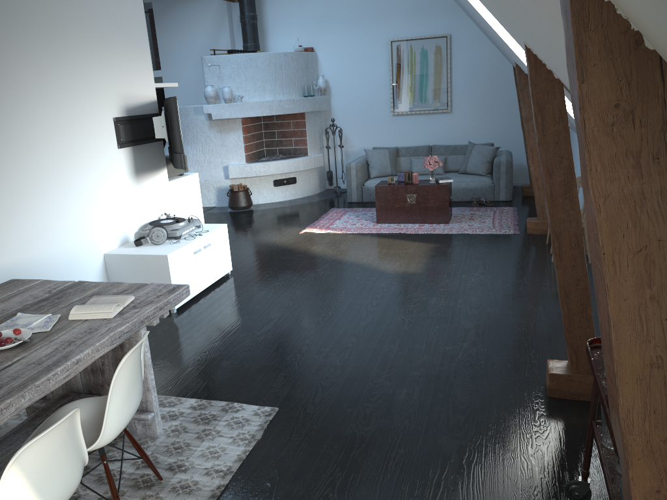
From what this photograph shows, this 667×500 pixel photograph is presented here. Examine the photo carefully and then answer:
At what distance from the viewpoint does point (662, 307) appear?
882 mm

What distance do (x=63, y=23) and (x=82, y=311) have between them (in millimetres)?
2783

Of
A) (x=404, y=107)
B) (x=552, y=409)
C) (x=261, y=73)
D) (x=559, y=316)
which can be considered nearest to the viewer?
(x=552, y=409)

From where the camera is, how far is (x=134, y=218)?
205 inches

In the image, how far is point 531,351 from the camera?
3.70 m

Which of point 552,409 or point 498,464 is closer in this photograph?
point 498,464

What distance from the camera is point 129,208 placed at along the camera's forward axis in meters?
5.13

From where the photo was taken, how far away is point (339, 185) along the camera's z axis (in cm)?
1019

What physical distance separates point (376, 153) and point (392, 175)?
42cm

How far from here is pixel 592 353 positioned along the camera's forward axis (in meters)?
2.12

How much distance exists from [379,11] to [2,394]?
28.3 feet

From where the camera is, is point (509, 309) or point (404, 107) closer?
point (509, 309)

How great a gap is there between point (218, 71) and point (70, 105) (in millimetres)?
4698

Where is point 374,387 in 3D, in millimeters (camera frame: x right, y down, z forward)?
(243, 806, 3397)

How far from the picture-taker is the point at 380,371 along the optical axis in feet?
11.7

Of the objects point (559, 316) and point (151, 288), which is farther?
point (559, 316)

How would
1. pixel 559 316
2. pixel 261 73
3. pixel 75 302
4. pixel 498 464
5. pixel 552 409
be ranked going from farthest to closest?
pixel 261 73
pixel 559 316
pixel 552 409
pixel 75 302
pixel 498 464

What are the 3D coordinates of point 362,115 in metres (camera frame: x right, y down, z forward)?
(0.49, -2.27, 9.74)

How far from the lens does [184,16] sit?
9.94 meters

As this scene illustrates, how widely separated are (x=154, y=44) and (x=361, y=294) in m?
7.49

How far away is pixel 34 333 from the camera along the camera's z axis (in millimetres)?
2465

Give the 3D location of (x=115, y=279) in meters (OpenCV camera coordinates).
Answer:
(-1.83, 0.25, 4.84)

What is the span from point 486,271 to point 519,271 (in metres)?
0.29
